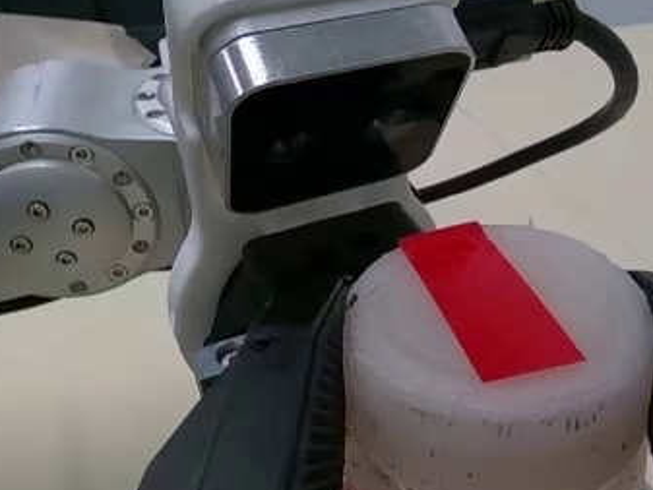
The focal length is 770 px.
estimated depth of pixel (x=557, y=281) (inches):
3.6
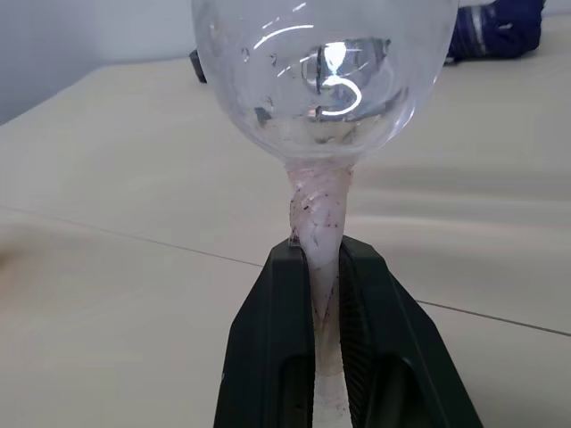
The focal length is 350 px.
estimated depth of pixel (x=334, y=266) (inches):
3.3
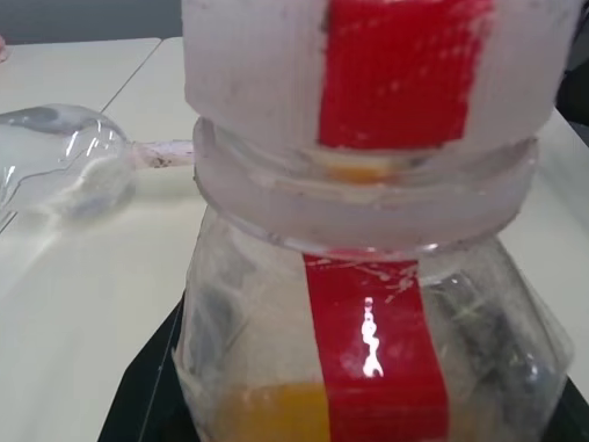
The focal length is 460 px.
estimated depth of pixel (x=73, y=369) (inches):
8.1
